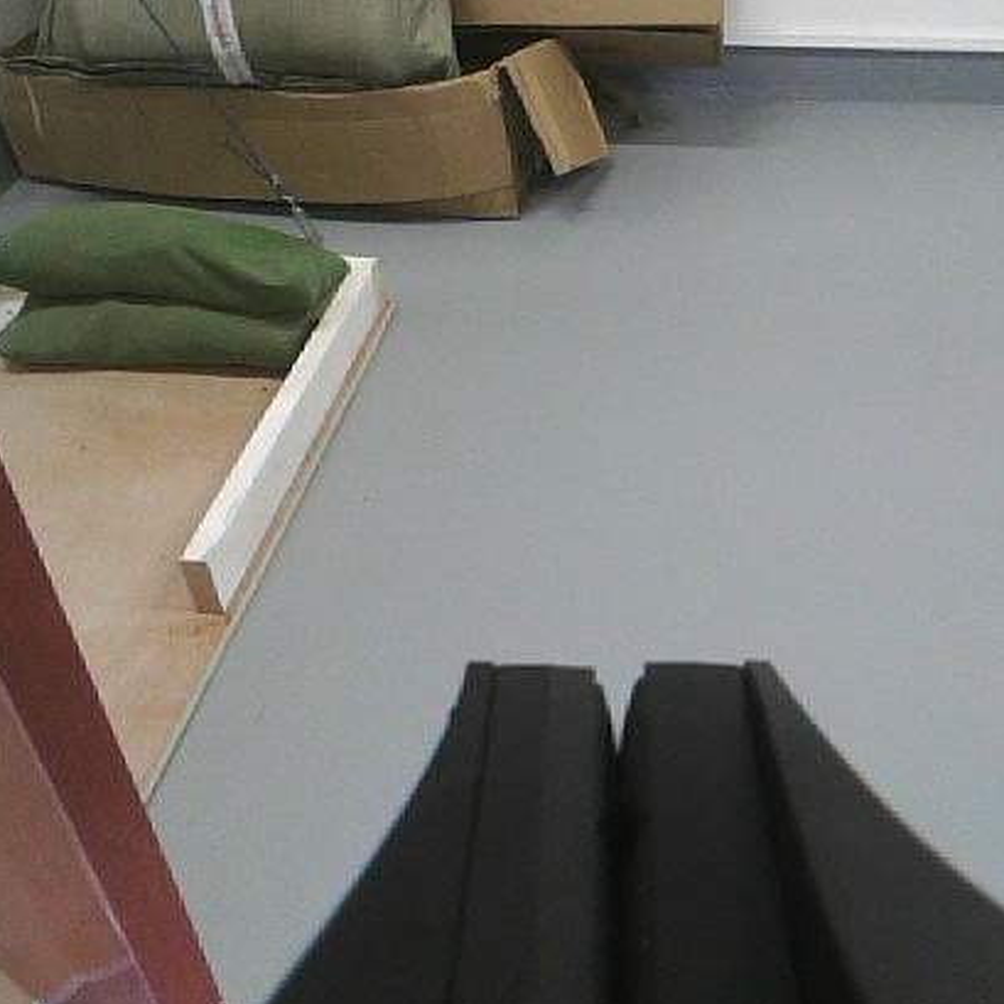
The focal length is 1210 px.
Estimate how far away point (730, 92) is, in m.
2.54
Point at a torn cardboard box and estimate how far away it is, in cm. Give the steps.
Pixel: (452, 148)
Endpoints: (8, 132), (600, 129)
Apparent size = sqrt((600 - 8)^2 + (132 - 129)^2) = 592 px
True size ≈ 105.2 cm
Depth = focal length * true size / apparent size = 1210 * 105.2 / 592 = 215.0 cm
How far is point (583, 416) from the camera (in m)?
1.67
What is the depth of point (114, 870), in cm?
69.5
